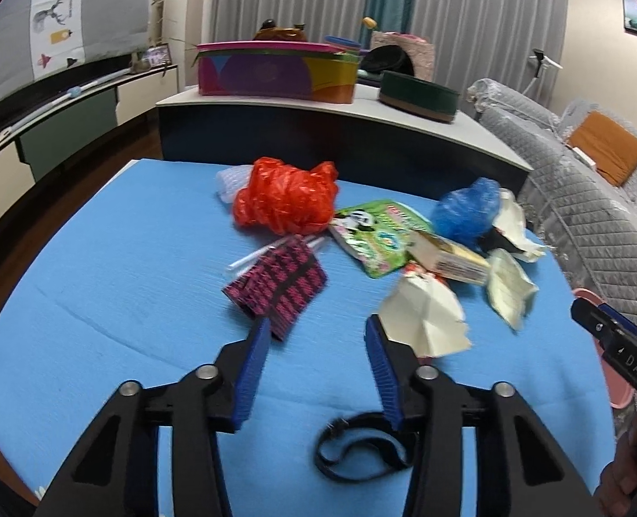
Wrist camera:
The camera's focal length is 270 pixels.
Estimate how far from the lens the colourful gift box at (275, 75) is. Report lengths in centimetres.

The depth is 30.5 cm.

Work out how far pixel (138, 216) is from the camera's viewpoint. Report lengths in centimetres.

Somewhere near 26.5 cm.

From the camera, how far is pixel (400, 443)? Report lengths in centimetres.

It's 13.9 cm away.

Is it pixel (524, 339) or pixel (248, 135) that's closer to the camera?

I'd say pixel (524, 339).

